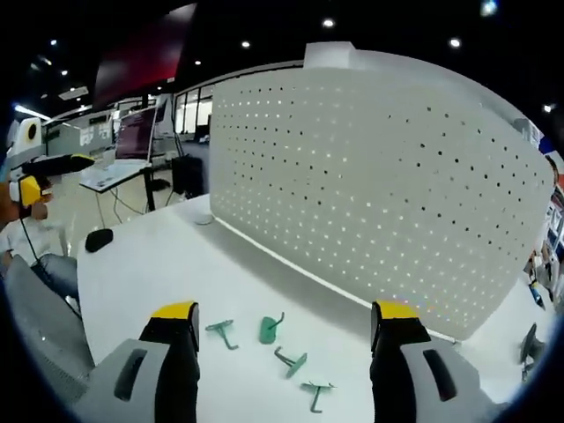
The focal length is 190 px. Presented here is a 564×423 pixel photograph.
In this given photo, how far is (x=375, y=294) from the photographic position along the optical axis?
0.278m

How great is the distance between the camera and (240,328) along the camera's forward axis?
0.235m

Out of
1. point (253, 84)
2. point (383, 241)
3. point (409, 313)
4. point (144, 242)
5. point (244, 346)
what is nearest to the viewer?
point (409, 313)

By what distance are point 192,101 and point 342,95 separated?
615.3cm

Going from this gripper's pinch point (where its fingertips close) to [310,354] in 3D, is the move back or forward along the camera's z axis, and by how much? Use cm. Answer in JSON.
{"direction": "forward", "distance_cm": 8.1}

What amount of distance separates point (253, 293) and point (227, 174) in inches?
10.50

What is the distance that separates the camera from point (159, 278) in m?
0.280

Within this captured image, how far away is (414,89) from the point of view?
0.149 m

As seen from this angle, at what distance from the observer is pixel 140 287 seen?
0.248 meters

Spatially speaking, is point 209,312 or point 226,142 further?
point 226,142

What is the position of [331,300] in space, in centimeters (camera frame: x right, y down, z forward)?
(8.4, 14.7, 30.5)

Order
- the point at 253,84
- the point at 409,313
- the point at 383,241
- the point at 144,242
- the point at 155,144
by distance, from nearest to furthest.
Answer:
the point at 409,313, the point at 383,241, the point at 253,84, the point at 144,242, the point at 155,144

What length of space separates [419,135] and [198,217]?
1.783ft

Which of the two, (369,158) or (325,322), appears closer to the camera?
(369,158)

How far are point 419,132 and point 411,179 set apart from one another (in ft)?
0.207

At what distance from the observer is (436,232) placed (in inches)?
7.53

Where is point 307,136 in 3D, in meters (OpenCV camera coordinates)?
(0.036, -0.127, 0.267)

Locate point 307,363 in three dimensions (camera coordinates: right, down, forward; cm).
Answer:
(3.1, 19.8, 19.5)

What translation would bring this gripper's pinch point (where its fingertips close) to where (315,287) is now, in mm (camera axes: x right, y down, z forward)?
(45, 75, 201)

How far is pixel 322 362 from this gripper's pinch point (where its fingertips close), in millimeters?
165

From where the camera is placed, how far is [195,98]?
432.8cm

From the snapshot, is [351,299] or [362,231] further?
[351,299]

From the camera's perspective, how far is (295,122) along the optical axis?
0.271 metres

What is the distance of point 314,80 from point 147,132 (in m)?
0.667

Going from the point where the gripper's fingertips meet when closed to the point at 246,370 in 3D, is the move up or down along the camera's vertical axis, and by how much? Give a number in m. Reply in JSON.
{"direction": "down", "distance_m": 0.140}

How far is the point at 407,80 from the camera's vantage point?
149 mm

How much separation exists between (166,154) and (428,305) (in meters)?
5.029
